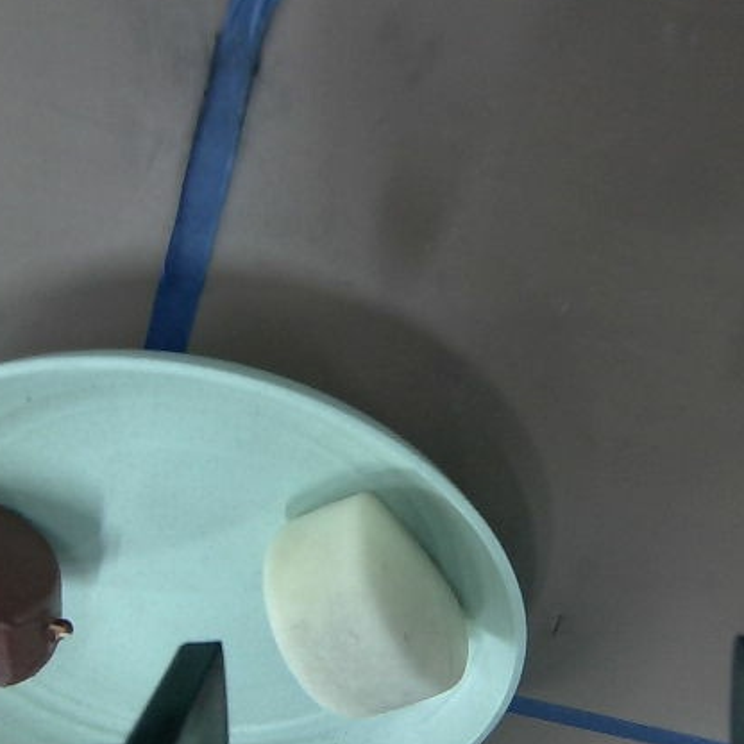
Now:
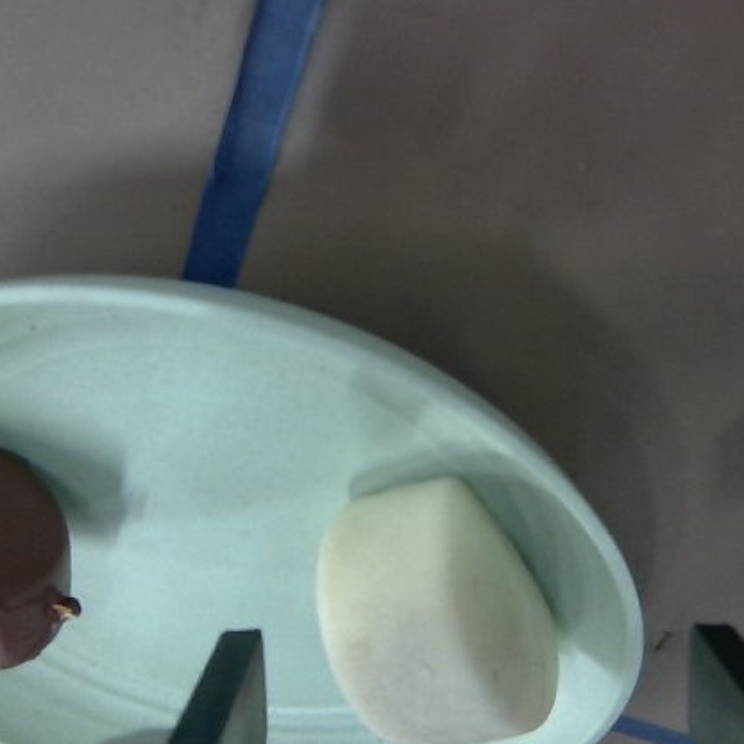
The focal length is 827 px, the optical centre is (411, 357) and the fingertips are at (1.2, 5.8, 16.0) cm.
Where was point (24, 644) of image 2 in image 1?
[26, 661]
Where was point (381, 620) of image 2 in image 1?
[314, 604]
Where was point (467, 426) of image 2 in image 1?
[373, 449]
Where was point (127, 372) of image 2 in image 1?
[103, 430]
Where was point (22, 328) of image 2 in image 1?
[20, 399]
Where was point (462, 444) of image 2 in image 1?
[371, 465]
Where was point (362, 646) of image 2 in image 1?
[301, 626]
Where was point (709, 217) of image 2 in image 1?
[522, 277]
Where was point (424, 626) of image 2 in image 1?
[348, 603]
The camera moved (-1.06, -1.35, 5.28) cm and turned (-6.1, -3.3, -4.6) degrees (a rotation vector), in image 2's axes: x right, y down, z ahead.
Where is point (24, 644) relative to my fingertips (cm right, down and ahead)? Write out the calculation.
In image 1: (26, 661)
Lens distortion: small
With the camera's turn undone = (26, 661) rotated by (6.1, 3.3, 4.6) degrees = (75, 531)
Disparity in y = 531 − 644 = -113 px
Pixels from centre = 531 − 357 = 174 px
Depth = (focal length × move down − pixels from centre × move ahead) ÷ disparity = (827 × (-1.35) − 174 × 5.28) ÷ (-113) = (-1116.45 − 918.72) ÷ (-113) = -2035.17 ÷ (-113) = 18.0 cm
Right of the camera = (x − centre x) × depth ÷ focal length = (24 − 411) × 18.0 ÷ 827 = -8.4 cm
Down from the camera = (y − centre y) × depth ÷ focal length = (644 − 357) × 18.0 ÷ 827 = 6.2 cm
From the fingertips = (right, down, depth) − fingertips = (-8.4, 6.2, 18.0) − (1.2, 5.8, 16.0) = (-9.6, 0.4, 2.0) cm
Would closing now pinch that exact spot? no
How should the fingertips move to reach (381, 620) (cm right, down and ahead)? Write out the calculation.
In image 1: (314, 604)
Lens distortion: small
With the camera's turn undone = (314, 604) rotated by (6.1, 3.3, 4.6) degrees = (348, 503)
Disparity in y = 503 − 620 = -117 px
Pixels from centre = 503 − 357 = 146 px
Depth = (focal length × move down − pixels from centre × move ahead) ÷ disparity = (827 × (-1.35) − 146 × 5.28) ÷ (-117) = (-1116.45 − 770.88) ÷ (-117) = -1887.33 ÷ (-117) = 16.1 cm
Right of the camera = (x − centre x) × depth ÷ focal length = (381 − 411) × 16.1 ÷ 827 = -0.6 cm
Down from the camera = (y − centre y) × depth ÷ focal length = (620 − 357) × 16.1 ÷ 827 = 5.1 cm
From the fingertips = (right, down, depth) − fingertips = (-0.6, 5.1, 16.1) − (1.2, 5.8, 16.0) = (-1.8, -0.7, 0.1) cm
Would closing now pinch that exact spot? yes
